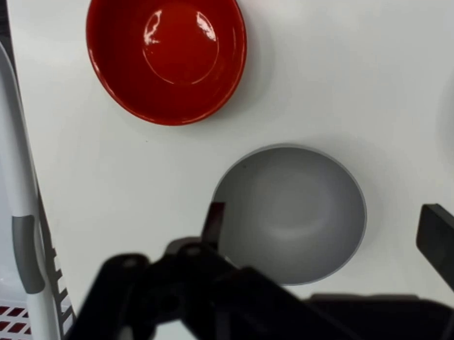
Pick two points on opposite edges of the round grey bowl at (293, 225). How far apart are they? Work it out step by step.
Real size ≈ 17.4 cm
Opposite edges: (219, 183), (359, 244)
Size in pixels = √((359 − 219)² + (244 − 183)²) = 153 px
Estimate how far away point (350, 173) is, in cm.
40.1
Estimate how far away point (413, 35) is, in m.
0.385
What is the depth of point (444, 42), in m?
0.384
